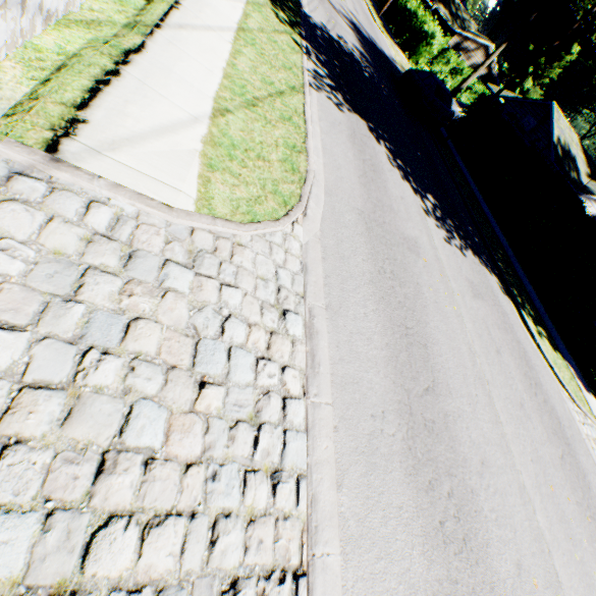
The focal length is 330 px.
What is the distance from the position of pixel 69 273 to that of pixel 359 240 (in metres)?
4.77

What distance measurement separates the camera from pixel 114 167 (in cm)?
335

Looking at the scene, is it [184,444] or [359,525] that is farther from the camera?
[359,525]

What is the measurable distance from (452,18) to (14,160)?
61325 mm

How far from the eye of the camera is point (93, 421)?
2172 mm

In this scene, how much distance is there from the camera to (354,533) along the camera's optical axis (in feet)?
9.96

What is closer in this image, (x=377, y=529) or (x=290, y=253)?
(x=377, y=529)

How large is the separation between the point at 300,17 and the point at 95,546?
50.6ft

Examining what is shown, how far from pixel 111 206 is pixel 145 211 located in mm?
314

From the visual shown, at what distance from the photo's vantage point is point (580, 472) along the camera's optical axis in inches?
289

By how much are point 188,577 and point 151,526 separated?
0.42 meters

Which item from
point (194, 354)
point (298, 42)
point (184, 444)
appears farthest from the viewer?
point (298, 42)

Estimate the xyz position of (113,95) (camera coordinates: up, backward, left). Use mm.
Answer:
(2406, -3864, 2200)

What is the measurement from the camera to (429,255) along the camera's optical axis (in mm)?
8311

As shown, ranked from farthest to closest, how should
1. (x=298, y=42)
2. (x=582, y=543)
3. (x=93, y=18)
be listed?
(x=298, y=42) > (x=582, y=543) > (x=93, y=18)

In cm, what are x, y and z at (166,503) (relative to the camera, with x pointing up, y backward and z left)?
(-143, -219, 91)

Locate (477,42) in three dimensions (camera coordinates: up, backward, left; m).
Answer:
(35.70, -47.42, -24.98)

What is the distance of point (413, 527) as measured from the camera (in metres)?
3.53

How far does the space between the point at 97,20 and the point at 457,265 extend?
9235mm

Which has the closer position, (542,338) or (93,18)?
(93,18)

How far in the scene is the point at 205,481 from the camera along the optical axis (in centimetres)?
243

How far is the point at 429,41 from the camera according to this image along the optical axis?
29.2 metres

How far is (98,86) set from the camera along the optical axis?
3.78m
